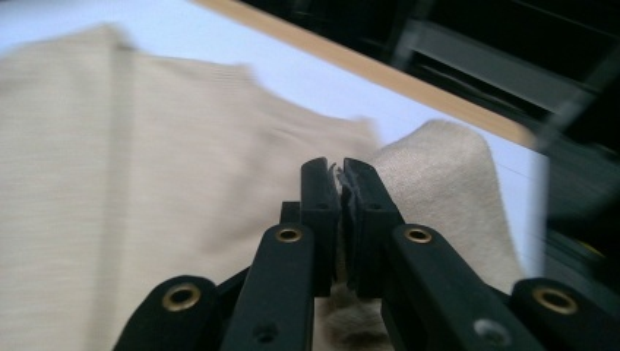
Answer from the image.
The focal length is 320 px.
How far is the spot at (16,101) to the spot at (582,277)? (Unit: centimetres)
roughly 150.1 centimetres
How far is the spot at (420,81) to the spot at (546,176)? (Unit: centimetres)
roughly 139.6 centimetres
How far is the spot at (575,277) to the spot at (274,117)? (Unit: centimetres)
roughly 129.4 centimetres
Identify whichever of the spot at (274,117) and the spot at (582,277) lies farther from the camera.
the spot at (582,277)
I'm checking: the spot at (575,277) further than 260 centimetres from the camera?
no
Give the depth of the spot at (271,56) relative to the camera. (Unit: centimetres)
roughly 39.1 centimetres
